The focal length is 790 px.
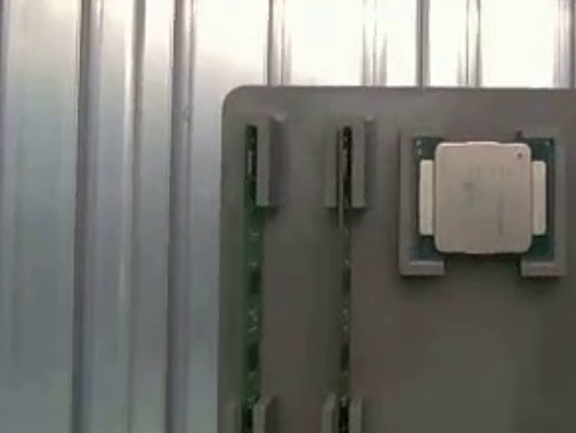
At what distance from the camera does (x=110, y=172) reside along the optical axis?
342 mm

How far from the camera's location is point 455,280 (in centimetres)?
30.8

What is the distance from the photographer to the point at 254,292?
0.314 m

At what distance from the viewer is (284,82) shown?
0.331 meters

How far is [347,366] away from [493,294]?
0.211ft

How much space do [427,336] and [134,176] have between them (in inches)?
5.46

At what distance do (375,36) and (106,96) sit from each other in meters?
0.116

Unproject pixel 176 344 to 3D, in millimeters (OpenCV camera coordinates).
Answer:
(-45, 53, 336)

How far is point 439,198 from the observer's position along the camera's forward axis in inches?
11.67

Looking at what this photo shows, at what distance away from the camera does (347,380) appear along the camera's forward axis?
311 mm

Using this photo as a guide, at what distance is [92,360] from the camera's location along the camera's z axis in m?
0.343

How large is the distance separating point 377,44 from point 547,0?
73 millimetres

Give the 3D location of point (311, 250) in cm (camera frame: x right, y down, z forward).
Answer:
(1.0, 1.3, 31.7)

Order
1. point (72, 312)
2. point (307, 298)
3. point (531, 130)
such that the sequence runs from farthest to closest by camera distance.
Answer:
1. point (72, 312)
2. point (307, 298)
3. point (531, 130)

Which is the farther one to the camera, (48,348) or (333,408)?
(48,348)

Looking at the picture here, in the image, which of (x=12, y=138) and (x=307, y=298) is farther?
(x=12, y=138)

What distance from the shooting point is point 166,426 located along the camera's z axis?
0.337 metres

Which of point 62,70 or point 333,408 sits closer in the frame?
point 333,408

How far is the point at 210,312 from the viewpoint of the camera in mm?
332

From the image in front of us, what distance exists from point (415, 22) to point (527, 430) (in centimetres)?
17.2

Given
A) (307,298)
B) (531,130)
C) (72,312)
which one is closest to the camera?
(531,130)

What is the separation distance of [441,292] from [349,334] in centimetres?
4.0

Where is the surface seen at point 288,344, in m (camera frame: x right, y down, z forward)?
(0.001, 0.051, 0.318)
